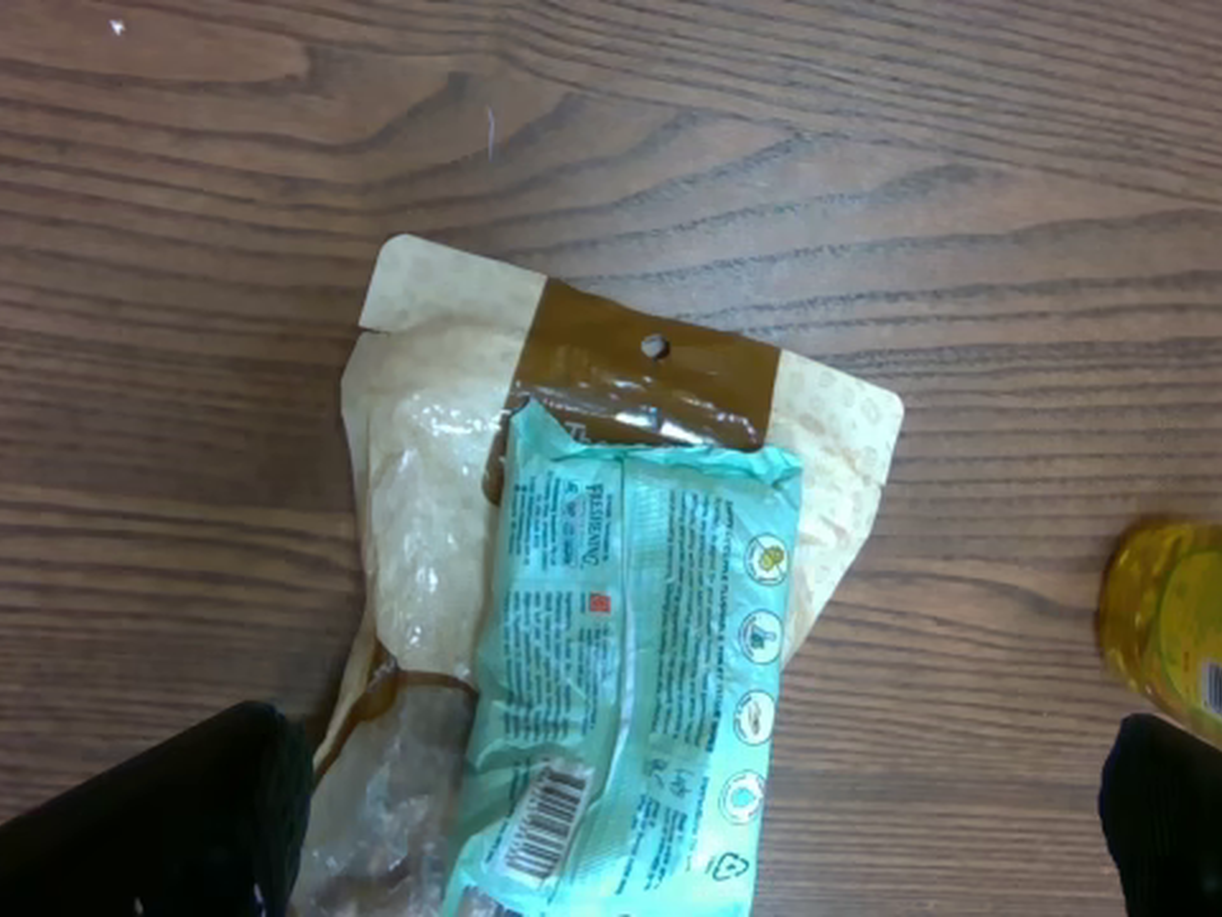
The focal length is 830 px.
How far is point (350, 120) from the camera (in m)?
0.216
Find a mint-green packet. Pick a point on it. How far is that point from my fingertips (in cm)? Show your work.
Where the fingertips would meet: pixel (686, 753), depth ~ 9.5 cm
Mint-green packet: pixel (645, 543), depth ~ 20.0 cm
Forward = object depth - fingertip depth = 20.0 - 9.5 = 10.5 cm
Right of the fingertips ~ -1.1 cm
Down from the fingertips ~ -1.4 cm
Straight-line distance = sqrt(forward**2 + right**2 + down**2) = sqrt(10.5**2 + (-1.1)**2 + (-1.4)**2) = 10.6 cm
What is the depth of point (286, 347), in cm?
22.1
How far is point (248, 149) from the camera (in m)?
0.213
